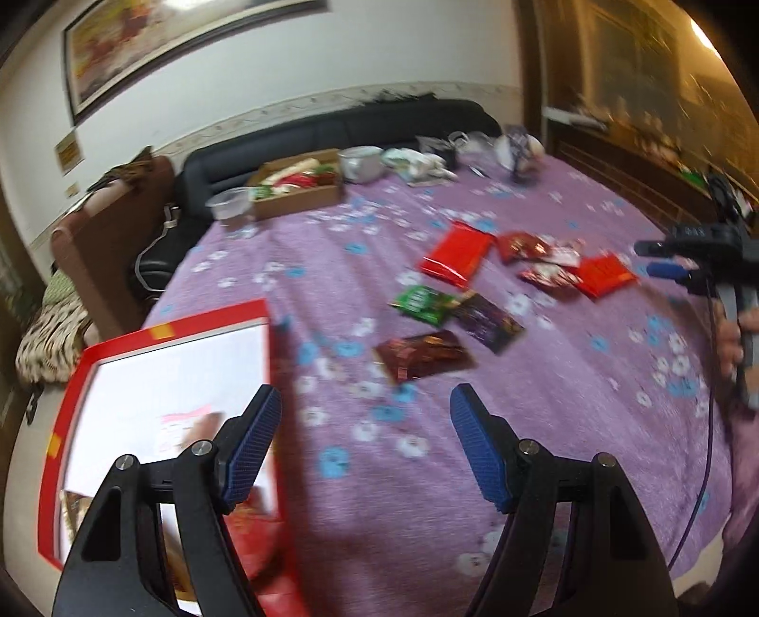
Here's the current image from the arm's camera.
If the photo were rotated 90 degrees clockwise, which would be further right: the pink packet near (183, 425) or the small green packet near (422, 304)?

the small green packet

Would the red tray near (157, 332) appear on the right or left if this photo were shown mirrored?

right

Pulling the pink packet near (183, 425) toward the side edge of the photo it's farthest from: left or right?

right

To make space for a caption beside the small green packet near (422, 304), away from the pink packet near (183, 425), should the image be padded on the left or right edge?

right

